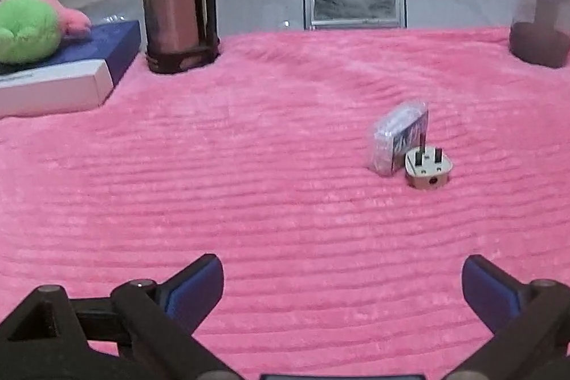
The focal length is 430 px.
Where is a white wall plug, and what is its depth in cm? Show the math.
Location: (429, 169)
Edge pixels: (403, 166), (452, 166)
Apparent size = 452 - 403 = 49 px
True size ≈ 5.1 cm
Depth = focal length · true size / apparent size = 430 · 5.1 / 49 = 44.8 cm
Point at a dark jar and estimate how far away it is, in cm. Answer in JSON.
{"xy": [543, 24], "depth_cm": 69.1}
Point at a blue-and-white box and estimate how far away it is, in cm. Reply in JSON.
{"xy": [36, 81], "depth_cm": 52.5}
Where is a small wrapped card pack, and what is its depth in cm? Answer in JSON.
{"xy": [400, 138], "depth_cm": 43.8}
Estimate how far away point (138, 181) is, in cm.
43.0
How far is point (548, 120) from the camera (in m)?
0.539
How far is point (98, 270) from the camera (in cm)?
32.6
